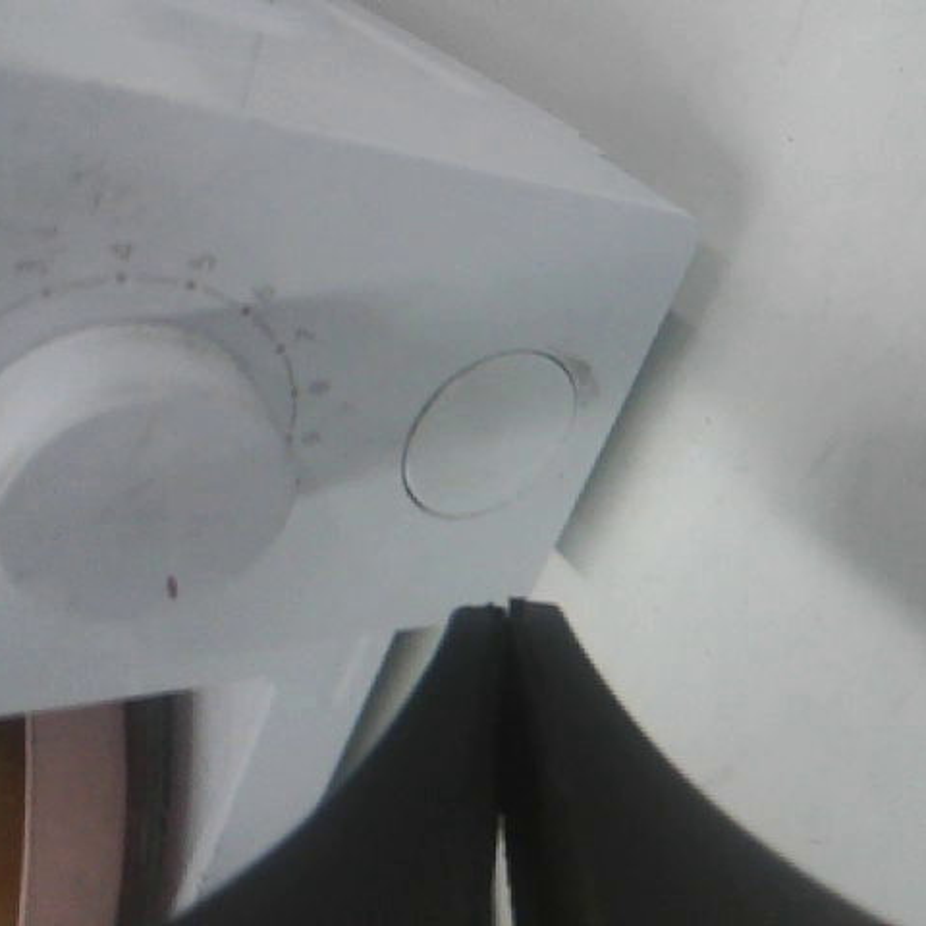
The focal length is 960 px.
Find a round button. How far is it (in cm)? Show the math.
Location: (489, 433)
Edges: (418, 505), (560, 363)
Span in pixels = sqrt((560 - 418)^2 + (505 - 363)^2) = 201 px
Actual span: about 3.4 cm
Depth = focal length * actual span / span in pixels = 960 * 3.4 / 201 = 16.2 cm
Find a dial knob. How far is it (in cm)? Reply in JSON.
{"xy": [137, 465], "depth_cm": 11.1}
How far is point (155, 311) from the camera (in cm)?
11.8
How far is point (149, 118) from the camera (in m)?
0.105
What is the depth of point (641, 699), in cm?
19.3
